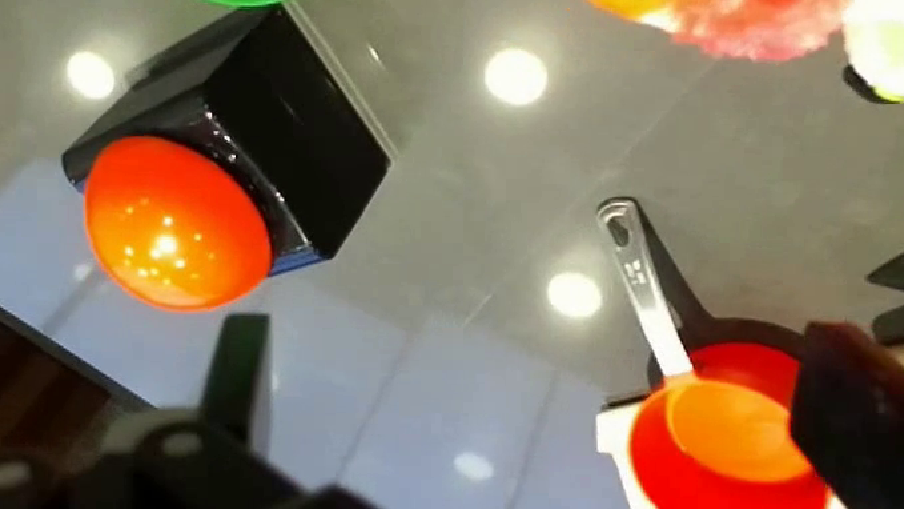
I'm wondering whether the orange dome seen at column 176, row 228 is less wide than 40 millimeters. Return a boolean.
False
